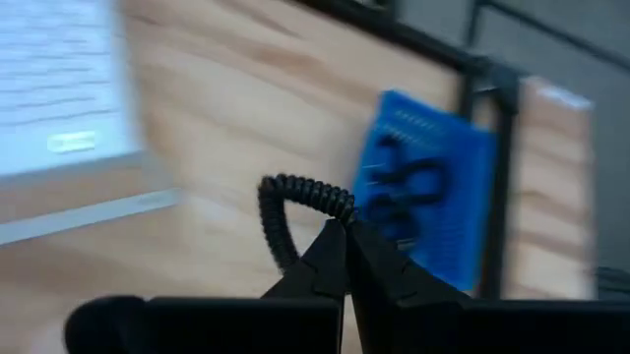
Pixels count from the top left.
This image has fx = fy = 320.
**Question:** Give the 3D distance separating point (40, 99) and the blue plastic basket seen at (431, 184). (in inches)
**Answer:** 12.6

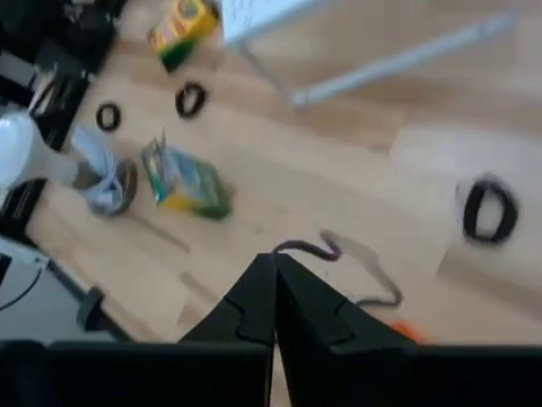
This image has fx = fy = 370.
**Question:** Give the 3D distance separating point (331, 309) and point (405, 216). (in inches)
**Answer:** 11.8

